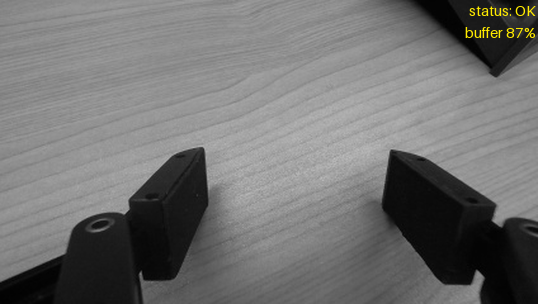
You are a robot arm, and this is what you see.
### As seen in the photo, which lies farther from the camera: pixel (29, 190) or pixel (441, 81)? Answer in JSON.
{"result": "pixel (441, 81)"}

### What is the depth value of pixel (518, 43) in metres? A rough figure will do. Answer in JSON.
{"result_m": 0.13}

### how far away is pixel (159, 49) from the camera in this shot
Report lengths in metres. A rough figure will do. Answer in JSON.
{"result_m": 0.15}

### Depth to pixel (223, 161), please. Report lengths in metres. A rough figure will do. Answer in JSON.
{"result_m": 0.12}

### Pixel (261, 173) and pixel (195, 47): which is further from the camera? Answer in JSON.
{"result": "pixel (195, 47)"}

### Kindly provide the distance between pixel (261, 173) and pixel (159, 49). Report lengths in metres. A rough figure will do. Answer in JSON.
{"result_m": 0.09}

